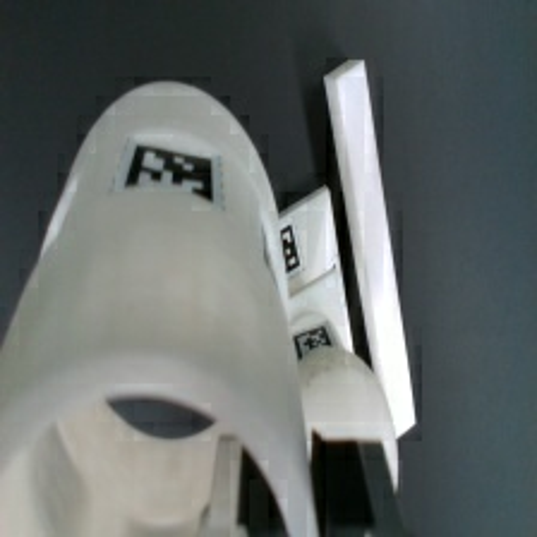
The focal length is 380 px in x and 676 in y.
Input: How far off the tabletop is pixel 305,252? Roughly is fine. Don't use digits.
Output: twenty-one millimetres
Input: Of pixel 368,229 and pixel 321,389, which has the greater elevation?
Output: pixel 321,389
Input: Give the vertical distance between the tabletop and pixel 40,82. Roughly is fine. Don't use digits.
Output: zero millimetres
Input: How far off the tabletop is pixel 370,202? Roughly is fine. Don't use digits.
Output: thirty-one millimetres
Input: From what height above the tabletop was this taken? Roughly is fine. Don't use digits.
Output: two hundred eighty-four millimetres
